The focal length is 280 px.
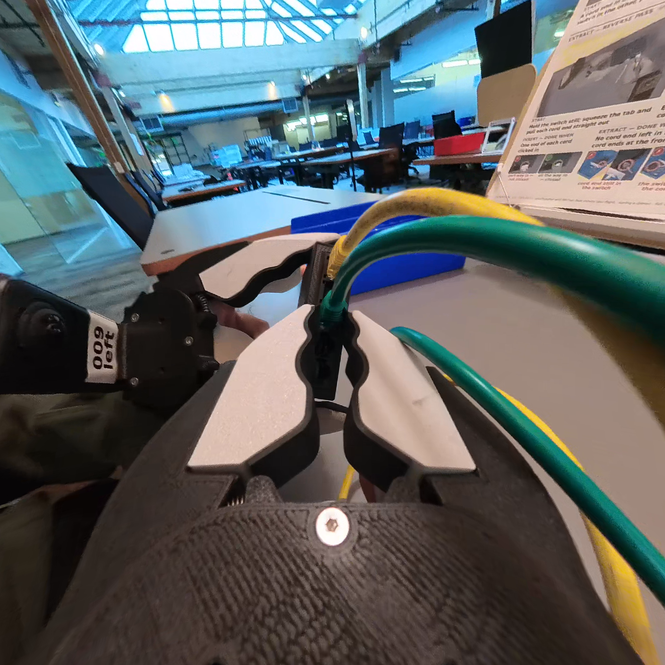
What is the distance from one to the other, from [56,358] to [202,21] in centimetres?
751.8

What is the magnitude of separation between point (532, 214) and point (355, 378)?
39.5 cm

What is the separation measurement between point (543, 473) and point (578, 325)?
21.5cm

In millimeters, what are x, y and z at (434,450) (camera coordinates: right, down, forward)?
(25, 28, 67)

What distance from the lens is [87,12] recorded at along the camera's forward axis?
402.4 cm

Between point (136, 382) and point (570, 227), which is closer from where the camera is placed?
point (136, 382)

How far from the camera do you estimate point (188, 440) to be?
0.069 metres

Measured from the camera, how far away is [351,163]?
3.017 meters

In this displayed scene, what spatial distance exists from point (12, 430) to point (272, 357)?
29.6 centimetres

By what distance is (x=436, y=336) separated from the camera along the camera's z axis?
0.347 m

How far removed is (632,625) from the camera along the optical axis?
6.5 centimetres

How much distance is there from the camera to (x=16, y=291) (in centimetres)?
10.6

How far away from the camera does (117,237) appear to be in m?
4.898

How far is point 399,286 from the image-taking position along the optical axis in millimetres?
473

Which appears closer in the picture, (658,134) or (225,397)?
(225,397)

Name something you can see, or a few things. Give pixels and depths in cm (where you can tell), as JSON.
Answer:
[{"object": "green cord", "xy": [333, 313]}, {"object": "switch", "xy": [325, 360], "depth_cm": 14.4}]

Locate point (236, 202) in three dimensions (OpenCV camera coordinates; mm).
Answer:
(-494, -668, 1430)

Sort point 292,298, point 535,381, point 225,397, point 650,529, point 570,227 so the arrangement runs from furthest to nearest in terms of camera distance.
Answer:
point 292,298 → point 570,227 → point 535,381 → point 650,529 → point 225,397
